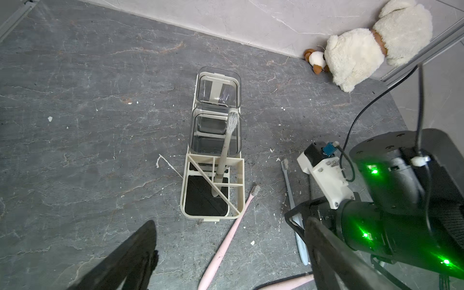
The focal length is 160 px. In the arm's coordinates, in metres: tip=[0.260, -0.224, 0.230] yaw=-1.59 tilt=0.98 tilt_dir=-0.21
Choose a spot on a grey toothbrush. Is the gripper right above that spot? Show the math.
Grey toothbrush: at (284, 163)
Going straight down, the gripper lands at: (197, 230)
Error right in the picture ~ 0.180 m
Error up in the picture ~ 0.124 m
Picture right, in the arm's axes = (cos(yaw), sin(yaw)) = (cos(-1.59), sin(-1.59)) = (-0.019, -1.000)
Picture up, in the arm's axes = (-sin(yaw), cos(yaw)) = (1.000, -0.019)
Move = error right * picture right + error up * picture up = 0.180 * (-0.019, -1.000) + 0.124 * (1.000, -0.019) = (0.121, -0.182) m
Target = tip + move = (0.260, -0.224) + (0.121, -0.182) = (0.381, -0.406) m
Distance to move = sqrt(0.121**2 + (-0.182)**2) = 0.219 m
Lined up (within 0.02 m)? 0.219 >= 0.02, so no
